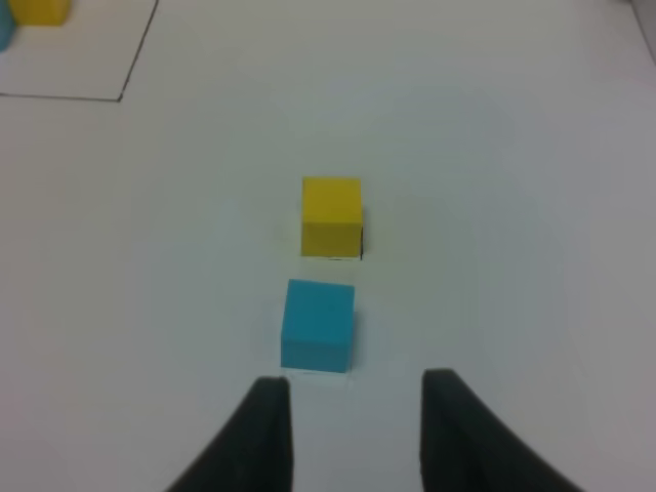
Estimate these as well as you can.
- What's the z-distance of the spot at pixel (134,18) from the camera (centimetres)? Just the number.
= 59.1
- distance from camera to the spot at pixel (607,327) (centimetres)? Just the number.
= 42.1
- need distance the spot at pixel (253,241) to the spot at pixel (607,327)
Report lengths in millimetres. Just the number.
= 247
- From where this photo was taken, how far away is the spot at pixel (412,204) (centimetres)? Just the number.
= 47.6
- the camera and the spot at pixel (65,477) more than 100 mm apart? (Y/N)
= Y
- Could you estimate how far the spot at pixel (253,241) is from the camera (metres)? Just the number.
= 0.442
